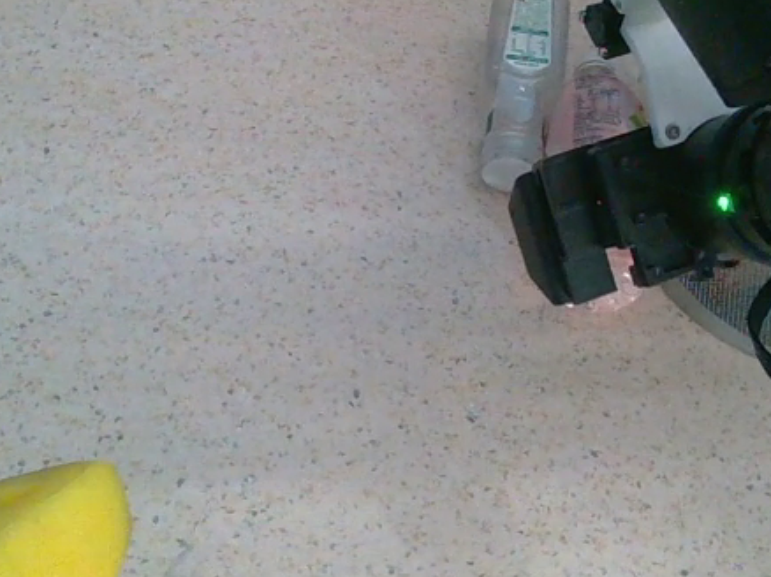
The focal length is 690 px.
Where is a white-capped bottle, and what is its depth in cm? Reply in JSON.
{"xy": [528, 29], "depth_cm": 48.2}
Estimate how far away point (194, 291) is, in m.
0.37
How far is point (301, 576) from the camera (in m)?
0.31
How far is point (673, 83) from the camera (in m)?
0.26
